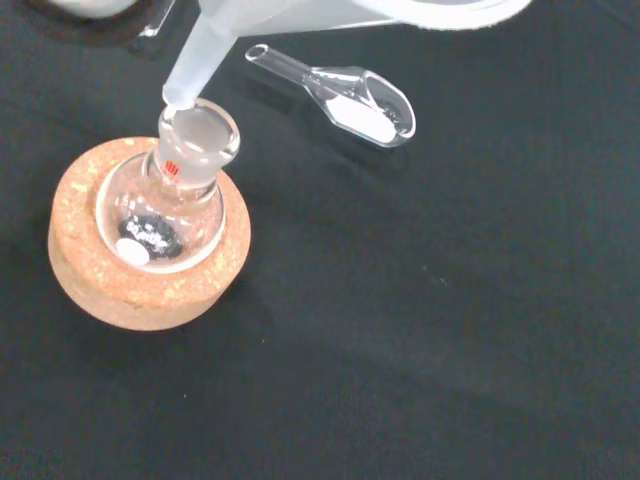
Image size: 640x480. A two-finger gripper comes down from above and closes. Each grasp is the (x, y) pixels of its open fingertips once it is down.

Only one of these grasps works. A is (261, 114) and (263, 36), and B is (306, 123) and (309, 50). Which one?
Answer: B

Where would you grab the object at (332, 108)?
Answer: [[344, 140], [347, 66]]

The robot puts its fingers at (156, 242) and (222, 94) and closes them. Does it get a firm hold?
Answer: Yes

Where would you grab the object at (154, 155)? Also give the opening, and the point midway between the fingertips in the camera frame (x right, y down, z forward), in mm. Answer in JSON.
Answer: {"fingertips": [[111, 130], [245, 198]], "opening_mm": 50, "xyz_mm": [-50, -26, 214]}

